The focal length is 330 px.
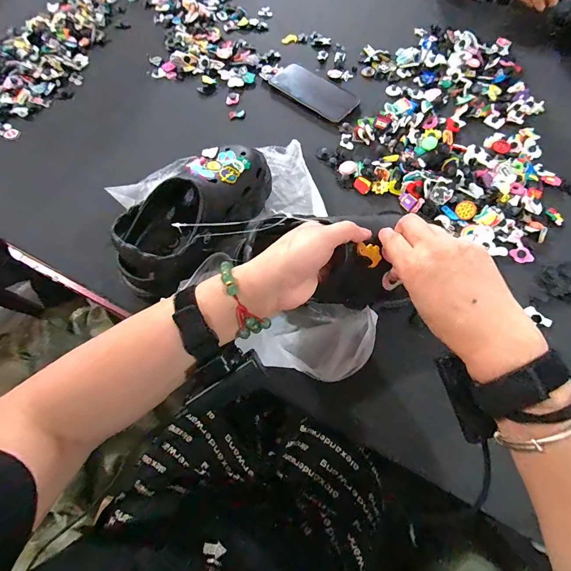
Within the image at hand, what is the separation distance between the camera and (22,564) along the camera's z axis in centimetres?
34.9

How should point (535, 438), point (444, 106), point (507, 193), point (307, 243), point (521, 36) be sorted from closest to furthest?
point (535, 438) < point (307, 243) < point (507, 193) < point (444, 106) < point (521, 36)

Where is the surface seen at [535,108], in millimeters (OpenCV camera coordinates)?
(446, -318, 550)

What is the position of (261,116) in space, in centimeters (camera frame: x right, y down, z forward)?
(-4.1, -29.4, 55.1)

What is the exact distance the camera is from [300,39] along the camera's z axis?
638mm

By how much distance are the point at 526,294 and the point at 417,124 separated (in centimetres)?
31.2

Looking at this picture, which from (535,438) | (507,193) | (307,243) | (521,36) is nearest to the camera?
(535,438)

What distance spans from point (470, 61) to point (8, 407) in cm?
84.3

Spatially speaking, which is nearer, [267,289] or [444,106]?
[267,289]

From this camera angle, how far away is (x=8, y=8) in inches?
29.16

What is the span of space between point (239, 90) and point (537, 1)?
19.97 inches

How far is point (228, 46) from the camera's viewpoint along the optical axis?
23.98 inches

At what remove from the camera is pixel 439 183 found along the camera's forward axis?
0.481 metres

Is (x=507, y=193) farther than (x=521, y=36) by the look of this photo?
No

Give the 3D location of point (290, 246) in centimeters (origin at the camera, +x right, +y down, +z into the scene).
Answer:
(0.5, -3.6, 29.2)

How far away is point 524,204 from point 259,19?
0.631m

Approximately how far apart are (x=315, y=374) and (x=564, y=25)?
0.811m

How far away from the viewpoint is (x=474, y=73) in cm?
59.2

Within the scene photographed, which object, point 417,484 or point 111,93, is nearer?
point 111,93

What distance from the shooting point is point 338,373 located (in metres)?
0.385

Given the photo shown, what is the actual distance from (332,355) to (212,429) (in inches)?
11.16

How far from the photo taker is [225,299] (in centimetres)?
28.9

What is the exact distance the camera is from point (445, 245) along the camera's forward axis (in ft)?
0.891
